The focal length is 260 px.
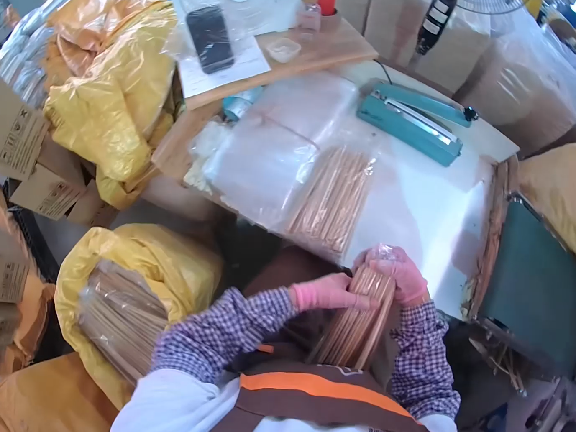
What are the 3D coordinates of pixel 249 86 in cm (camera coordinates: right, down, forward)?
(-9.0, -30.5, 54.9)

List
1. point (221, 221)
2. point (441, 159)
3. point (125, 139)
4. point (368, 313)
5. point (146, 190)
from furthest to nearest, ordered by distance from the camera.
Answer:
point (221, 221)
point (146, 190)
point (441, 159)
point (125, 139)
point (368, 313)

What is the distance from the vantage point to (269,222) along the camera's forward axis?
22.94 inches

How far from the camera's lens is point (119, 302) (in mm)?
478

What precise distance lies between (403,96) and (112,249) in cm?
76.6

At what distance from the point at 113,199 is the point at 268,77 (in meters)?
0.62

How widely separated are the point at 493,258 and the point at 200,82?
0.88 m

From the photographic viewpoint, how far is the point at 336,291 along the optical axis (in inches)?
15.54

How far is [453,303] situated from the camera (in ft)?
1.79

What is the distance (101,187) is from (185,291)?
573mm

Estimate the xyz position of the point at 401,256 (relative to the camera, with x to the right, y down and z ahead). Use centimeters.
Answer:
(18.7, 6.9, 39.6)

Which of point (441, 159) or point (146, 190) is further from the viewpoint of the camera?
point (146, 190)

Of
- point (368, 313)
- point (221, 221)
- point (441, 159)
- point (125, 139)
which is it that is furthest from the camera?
point (221, 221)

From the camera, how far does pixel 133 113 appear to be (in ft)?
1.93

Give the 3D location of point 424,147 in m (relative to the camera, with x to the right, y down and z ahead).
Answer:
(0.379, -0.184, 0.628)

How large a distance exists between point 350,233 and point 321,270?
0.12m

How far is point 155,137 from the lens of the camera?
2.186 ft

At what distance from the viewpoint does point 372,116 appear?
0.65 meters

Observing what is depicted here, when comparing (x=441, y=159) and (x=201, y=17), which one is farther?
(x=441, y=159)

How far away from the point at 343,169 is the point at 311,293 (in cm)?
31.2

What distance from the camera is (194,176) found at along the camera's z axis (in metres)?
0.62

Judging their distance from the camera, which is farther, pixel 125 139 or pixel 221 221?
pixel 221 221

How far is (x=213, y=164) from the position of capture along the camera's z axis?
60.6 centimetres
